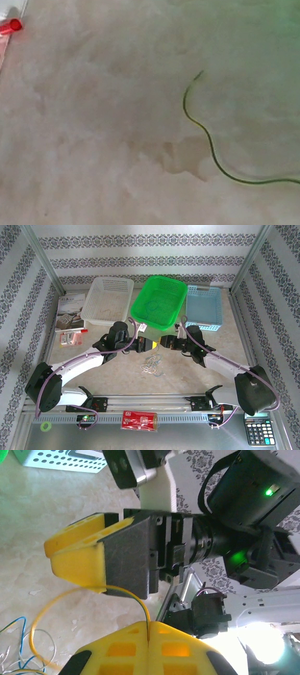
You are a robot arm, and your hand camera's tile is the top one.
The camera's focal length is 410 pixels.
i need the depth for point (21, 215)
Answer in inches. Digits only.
15.0
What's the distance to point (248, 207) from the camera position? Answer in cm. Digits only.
22.2
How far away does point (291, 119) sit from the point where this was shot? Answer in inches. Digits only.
8.8
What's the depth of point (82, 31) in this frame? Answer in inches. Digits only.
15.8
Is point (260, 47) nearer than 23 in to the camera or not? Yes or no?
Yes
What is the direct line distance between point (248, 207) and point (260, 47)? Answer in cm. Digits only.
9.4
